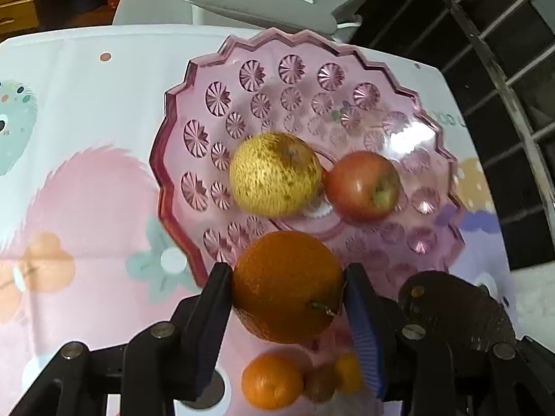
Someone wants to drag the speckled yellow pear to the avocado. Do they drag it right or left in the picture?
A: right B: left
A
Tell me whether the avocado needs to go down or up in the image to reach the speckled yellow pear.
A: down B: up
B
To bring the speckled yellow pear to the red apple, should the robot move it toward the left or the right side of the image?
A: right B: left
A
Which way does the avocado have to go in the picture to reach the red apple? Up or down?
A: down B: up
B
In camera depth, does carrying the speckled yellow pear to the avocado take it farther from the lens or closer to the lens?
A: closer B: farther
A
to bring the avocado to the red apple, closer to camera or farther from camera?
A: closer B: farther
B
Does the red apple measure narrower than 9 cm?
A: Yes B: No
A
